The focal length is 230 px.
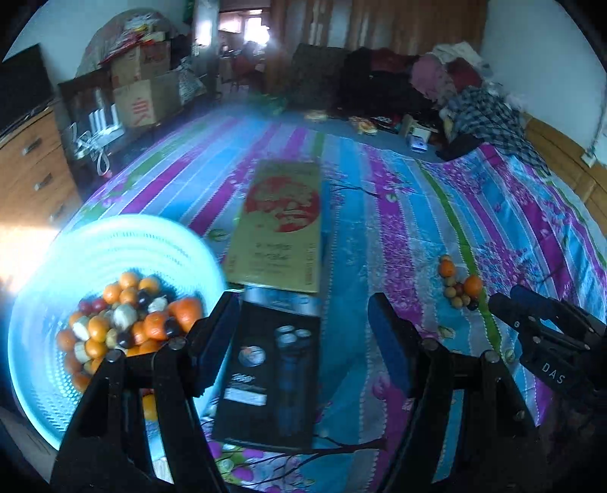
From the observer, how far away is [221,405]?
0.164 metres

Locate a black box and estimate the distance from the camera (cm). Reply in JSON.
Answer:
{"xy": [269, 364], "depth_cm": 20.5}

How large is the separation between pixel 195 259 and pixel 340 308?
0.231 metres

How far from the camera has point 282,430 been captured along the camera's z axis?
16.0 cm

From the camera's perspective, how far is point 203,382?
0.062 meters

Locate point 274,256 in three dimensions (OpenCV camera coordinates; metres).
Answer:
(-0.032, 0.018, 0.292)

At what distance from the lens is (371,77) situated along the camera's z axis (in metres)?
1.207

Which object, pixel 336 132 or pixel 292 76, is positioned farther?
pixel 292 76

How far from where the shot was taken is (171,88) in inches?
48.24

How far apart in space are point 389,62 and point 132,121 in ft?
5.710

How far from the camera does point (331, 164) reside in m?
0.726

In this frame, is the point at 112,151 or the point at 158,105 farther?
the point at 158,105

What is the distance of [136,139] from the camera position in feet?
3.390

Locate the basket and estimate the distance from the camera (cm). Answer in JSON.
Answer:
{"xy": [114, 243], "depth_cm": 28.9}

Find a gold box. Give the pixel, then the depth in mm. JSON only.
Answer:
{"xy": [281, 224], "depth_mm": 321}

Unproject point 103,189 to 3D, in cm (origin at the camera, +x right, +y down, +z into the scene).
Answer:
(-56.1, -14.8, 47.8)

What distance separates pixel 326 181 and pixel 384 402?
21.91 inches

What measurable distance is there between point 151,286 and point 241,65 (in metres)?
3.061

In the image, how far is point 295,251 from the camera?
0.298m

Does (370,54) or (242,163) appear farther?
(370,54)
